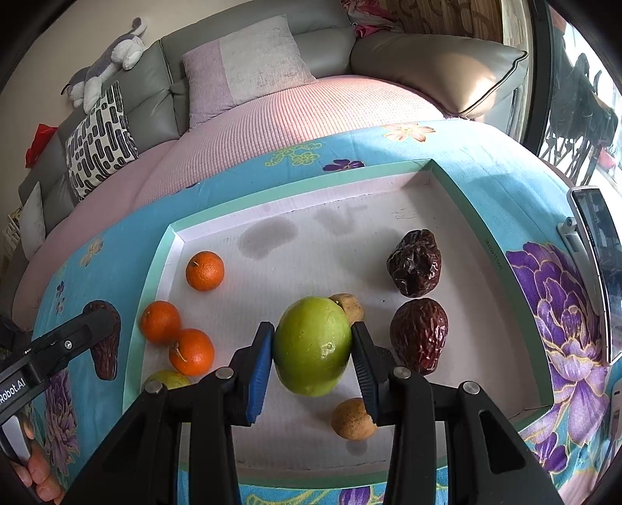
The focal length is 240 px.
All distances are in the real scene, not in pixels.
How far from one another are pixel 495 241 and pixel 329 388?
0.148 meters

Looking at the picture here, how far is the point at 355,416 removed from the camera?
0.342 feet

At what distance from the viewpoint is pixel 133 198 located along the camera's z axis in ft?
1.615

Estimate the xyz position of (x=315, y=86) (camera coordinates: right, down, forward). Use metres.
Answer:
(0.016, -0.479, 0.498)

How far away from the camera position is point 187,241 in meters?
0.253

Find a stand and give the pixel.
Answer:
(591, 269)

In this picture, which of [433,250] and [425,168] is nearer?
[433,250]

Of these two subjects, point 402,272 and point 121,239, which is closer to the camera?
point 402,272

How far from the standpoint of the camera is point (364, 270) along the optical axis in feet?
0.585

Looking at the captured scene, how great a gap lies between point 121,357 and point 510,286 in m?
0.356

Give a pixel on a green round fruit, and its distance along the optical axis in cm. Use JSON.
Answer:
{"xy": [311, 346], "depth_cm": 10.0}

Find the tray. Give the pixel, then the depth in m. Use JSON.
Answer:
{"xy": [272, 194], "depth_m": 0.224}

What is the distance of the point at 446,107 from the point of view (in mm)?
345

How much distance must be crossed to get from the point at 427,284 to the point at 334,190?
13.2cm

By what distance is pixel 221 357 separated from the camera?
163mm

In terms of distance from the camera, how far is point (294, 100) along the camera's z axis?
1.434 ft

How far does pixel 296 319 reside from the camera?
0.108 metres

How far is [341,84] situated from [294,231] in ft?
1.671

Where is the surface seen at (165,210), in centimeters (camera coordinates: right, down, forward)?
(-22.4, -8.8, 31.4)

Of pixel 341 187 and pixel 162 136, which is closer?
pixel 341 187
